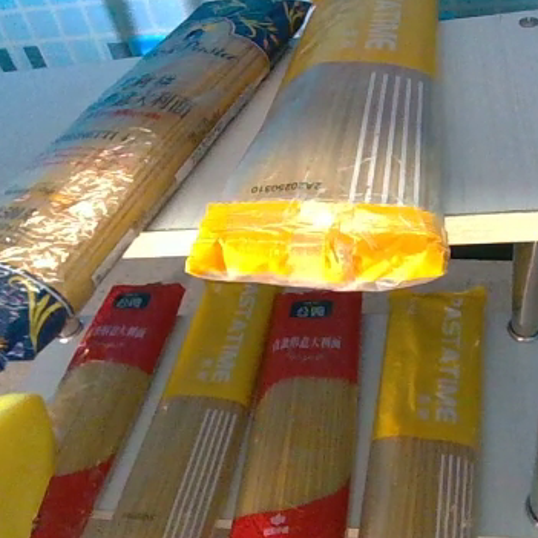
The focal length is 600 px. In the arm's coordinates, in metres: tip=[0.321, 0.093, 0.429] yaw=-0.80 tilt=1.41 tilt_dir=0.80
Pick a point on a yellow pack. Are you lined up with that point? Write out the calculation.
Yellow pack: pixel (354, 132)
Going straight down, the gripper lands: below the image
Error right in the image ~ -0.003 m
Error up in the image ~ 0.160 m
Image right, in the arm's axes = (cos(yaw), sin(yaw)) = (cos(-0.80), sin(-0.80)) = (0.697, -0.717)
Image up, in the arm's axes = (-sin(yaw), cos(yaw)) = (0.717, 0.697)
Move = error right * image right + error up * image up = -0.003 * (0.697, -0.717) + 0.160 * (0.717, 0.697) = (0.113, 0.114) m
New position = tip + move = (0.321, 0.093) + (0.113, 0.114) = (0.434, 0.207) m
Distance to move = sqrt(0.113**2 + 0.114**2) = 0.161 m
Lined up (within 0.02 m)? 0.161 >= 0.02, so no
